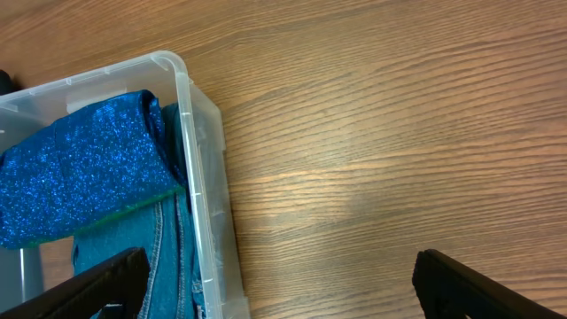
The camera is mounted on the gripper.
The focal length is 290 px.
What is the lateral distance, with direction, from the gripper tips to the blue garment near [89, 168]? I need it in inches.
left: 8.3
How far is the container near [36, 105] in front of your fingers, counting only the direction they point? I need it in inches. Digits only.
10.7
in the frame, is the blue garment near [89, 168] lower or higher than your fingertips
higher
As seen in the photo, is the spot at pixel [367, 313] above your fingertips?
no
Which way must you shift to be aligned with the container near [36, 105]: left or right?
left
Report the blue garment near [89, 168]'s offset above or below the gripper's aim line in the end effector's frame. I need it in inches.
down: 2.7
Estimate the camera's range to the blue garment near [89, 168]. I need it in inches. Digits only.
12.2
